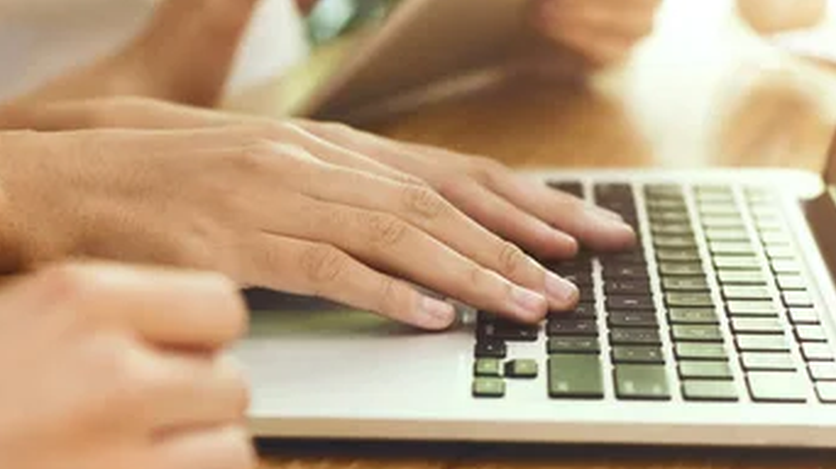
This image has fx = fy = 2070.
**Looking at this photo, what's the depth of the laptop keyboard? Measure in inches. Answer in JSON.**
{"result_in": 23.8}

